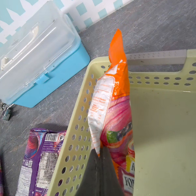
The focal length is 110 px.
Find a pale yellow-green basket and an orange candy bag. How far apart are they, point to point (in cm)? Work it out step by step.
Pale yellow-green basket: pixel (182, 118), depth ~ 17.6 cm
Orange candy bag: pixel (114, 101), depth ~ 9.0 cm
Difference across the image ~ 12.6 cm
Depth difference = 17.6 - 9.0 = 8.6 cm
Straight-line distance = sqrt(difference across the image**2 + depth difference**2) = sqrt(12.6**2 + 8.6**2) = 15.3 cm
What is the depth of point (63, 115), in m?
0.297
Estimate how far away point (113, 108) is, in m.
0.090
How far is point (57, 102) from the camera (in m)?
0.323
